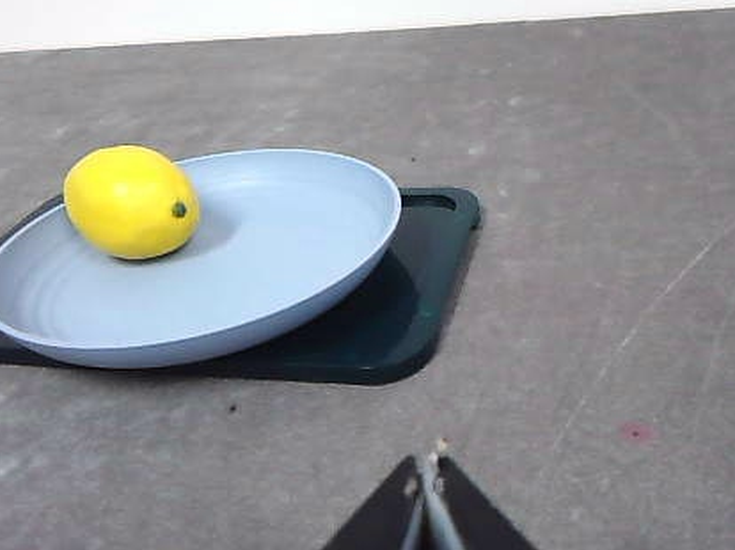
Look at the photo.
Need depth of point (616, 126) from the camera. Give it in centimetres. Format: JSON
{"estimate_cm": 50.4}
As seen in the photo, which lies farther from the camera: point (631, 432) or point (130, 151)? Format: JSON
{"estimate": "point (130, 151)"}
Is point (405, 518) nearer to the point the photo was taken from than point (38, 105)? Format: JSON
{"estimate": true}
